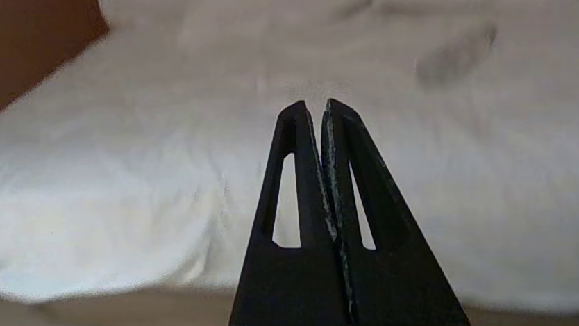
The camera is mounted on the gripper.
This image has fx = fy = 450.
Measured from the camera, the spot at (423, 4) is 1043 mm away.
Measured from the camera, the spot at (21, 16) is 2141 mm away.
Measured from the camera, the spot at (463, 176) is 622 mm away.
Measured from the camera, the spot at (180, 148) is 810 mm away.
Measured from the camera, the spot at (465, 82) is 752 mm away.
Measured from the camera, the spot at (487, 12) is 968 mm away.
